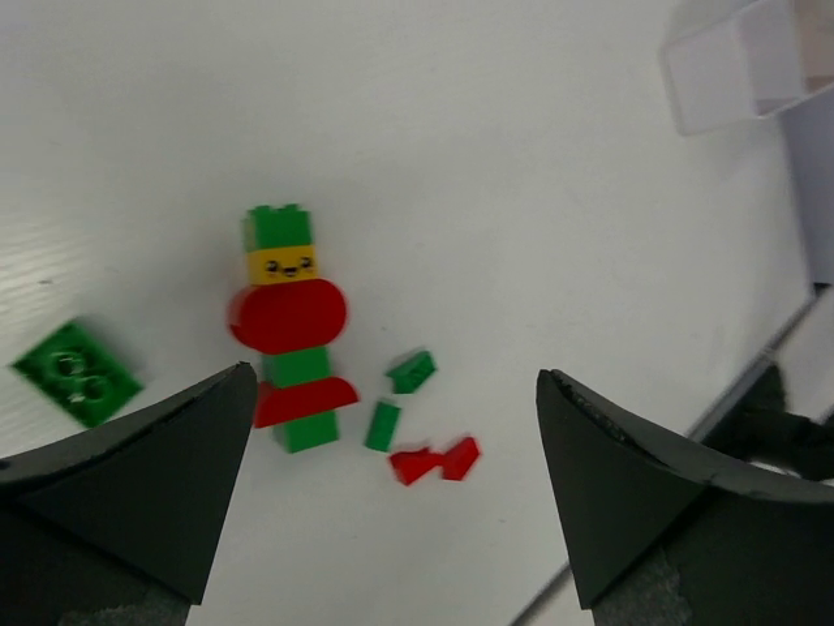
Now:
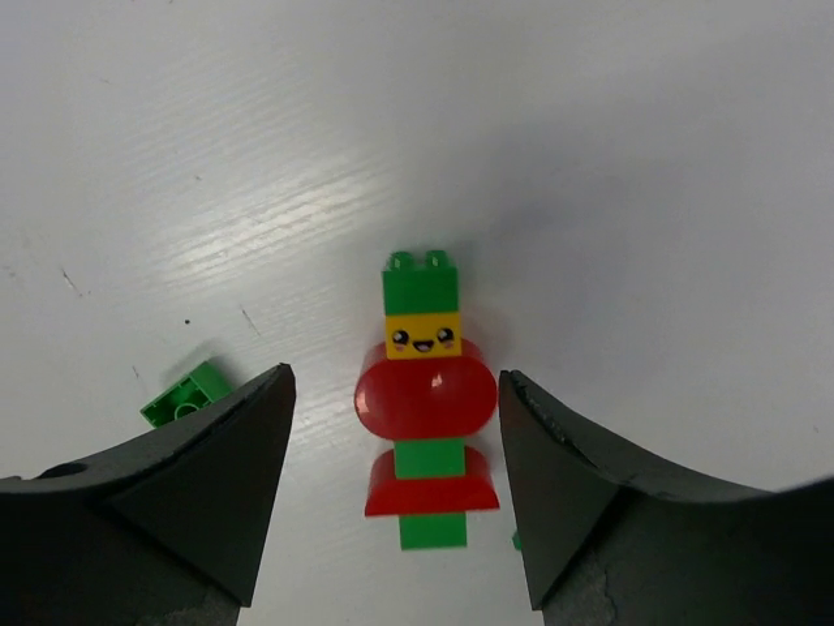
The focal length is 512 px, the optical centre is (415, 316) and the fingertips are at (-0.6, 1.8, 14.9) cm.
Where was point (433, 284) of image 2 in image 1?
[293, 224]
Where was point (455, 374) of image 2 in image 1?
[316, 293]
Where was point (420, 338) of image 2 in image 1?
[287, 266]
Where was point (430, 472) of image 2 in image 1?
[304, 378]
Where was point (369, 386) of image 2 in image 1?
[250, 310]
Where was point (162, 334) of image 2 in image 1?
[15, 295]
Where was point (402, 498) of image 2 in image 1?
[284, 406]
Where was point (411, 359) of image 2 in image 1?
[281, 283]
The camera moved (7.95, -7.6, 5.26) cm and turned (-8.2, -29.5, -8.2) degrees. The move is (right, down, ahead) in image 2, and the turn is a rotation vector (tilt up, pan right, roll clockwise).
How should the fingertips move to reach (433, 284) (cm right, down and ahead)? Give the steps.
Match in image 1: (293, 224)
Lens distortion: small
With the camera's turn undone = (293, 224) rotated by (8.2, 29.5, 8.2) degrees = (584, 144)
Shift in x = 584 - 433 = 151 px
Pixels from centre = 584 - 415 = 169 px
Depth = (focal length * move right - pixels from centre * move ahead) / shift = (512 * 7.95 - 169 * 5.26) / 151 = (4070.4 - 888.94) / 151 = 3181.46 / 151 = 21.1 cm
Right of the camera = (x - centre x) * depth / focal length = (433 - 415) * 21.1 / 512 = 0.7 cm
Down from the camera = (y - centre y) * depth / focal length = (284 - 316) * 21.1 / 512 = -1.3 cm
Offset = (right, down, depth) - fingertips = (0.7, -1.3, 21.1) - (-0.6, 1.8, 14.9) = (1.3, -3.1, 6.2) cm
Between the fingers? no
